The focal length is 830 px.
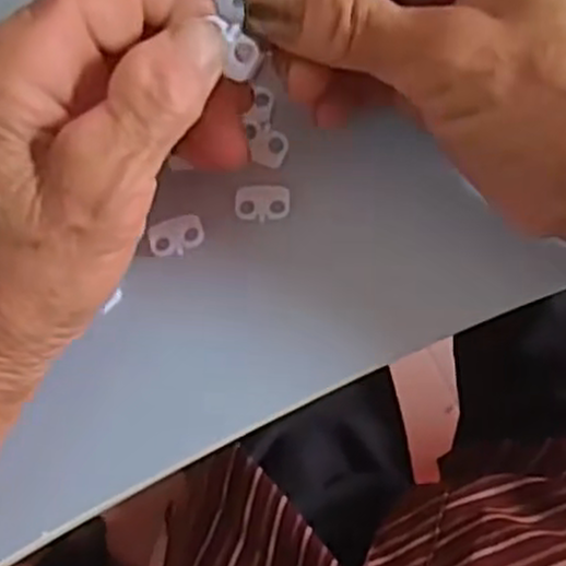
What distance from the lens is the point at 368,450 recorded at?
0.489 m

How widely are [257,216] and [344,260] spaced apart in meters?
0.035

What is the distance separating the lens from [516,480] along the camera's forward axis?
0.431m

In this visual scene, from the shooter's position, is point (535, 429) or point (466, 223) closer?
point (466, 223)

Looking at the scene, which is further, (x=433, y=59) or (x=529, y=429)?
(x=529, y=429)

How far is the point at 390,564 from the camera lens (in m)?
0.402

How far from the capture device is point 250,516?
442 mm

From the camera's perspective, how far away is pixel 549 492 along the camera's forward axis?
42.3 centimetres

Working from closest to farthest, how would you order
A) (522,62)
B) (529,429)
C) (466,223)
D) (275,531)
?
1. (522,62)
2. (466,223)
3. (275,531)
4. (529,429)

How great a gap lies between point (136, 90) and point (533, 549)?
0.302m

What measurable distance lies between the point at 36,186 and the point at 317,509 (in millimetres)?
287

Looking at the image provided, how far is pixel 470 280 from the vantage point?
282mm

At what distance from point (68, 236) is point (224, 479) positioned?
0.937 ft

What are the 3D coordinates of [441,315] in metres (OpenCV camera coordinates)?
(0.055, 0.011, 0.285)

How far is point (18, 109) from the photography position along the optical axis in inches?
8.13

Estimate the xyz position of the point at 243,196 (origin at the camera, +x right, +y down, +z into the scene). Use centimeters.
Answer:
(-1.3, -2.8, 27.9)

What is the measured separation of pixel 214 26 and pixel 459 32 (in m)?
0.065

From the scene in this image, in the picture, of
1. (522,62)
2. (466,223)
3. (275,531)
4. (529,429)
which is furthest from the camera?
(529,429)

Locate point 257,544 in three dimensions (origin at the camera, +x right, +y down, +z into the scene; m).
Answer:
(-0.013, 0.138, 0.430)

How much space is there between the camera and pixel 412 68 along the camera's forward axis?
8.31 inches

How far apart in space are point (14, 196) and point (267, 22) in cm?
8.1

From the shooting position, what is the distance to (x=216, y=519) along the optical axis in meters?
0.448
